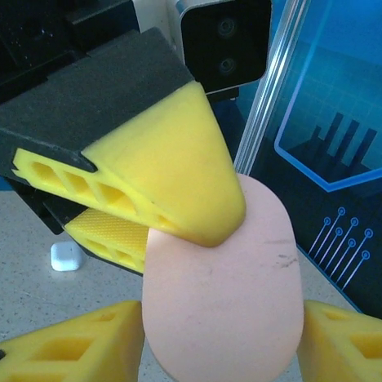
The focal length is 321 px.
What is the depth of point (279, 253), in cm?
8.5
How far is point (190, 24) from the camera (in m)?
0.128
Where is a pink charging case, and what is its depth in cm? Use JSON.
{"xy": [225, 268], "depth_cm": 8.2}
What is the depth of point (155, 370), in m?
0.401
